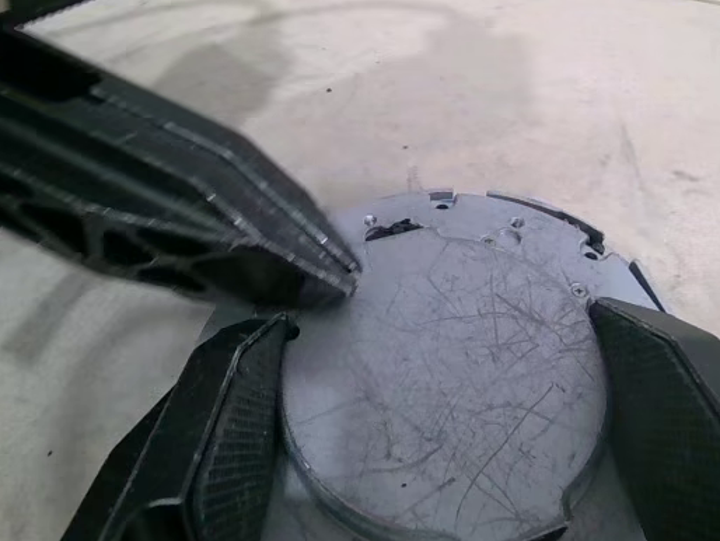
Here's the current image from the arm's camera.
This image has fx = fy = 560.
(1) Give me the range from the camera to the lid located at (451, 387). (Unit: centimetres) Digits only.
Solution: 9.1
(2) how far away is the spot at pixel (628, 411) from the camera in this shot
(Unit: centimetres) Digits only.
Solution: 8.3
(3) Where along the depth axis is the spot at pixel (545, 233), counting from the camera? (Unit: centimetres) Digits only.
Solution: 11.4
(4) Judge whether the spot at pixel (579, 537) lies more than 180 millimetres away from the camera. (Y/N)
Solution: N
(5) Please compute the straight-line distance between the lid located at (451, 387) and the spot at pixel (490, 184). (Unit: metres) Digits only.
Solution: 0.084
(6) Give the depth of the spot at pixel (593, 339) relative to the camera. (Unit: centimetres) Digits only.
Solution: 9.5
